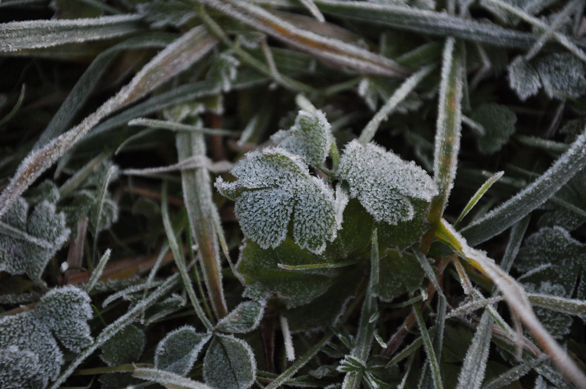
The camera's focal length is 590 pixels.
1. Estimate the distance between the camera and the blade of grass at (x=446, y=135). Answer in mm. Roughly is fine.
About 141 mm.
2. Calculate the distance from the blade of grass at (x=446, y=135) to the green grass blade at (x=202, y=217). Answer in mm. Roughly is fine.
About 63 mm.
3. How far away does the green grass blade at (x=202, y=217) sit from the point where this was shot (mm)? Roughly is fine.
About 148 mm.
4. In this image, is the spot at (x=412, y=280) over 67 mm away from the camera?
Yes.
